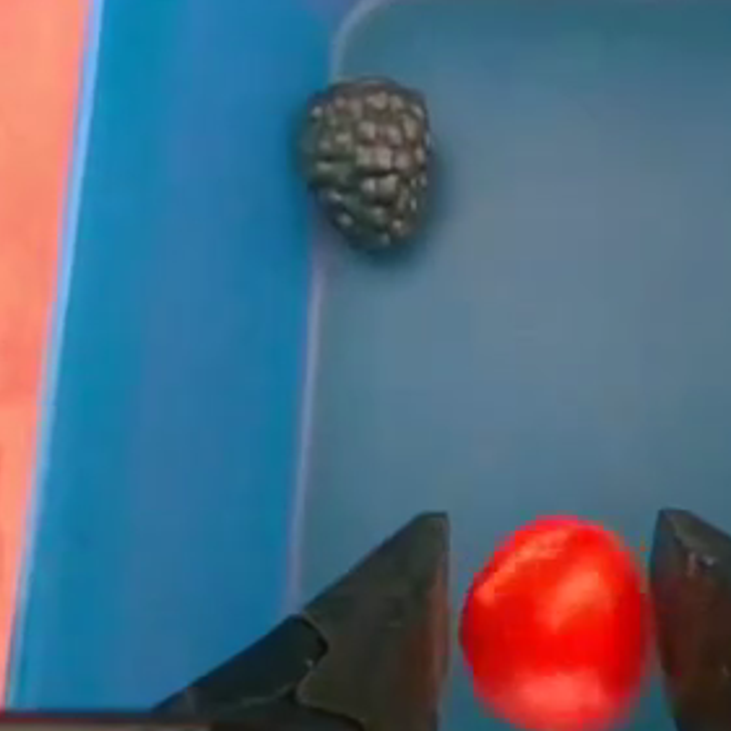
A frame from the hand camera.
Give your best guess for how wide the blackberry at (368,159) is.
2.1 cm
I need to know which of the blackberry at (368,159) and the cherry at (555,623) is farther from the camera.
I'd go with the blackberry.
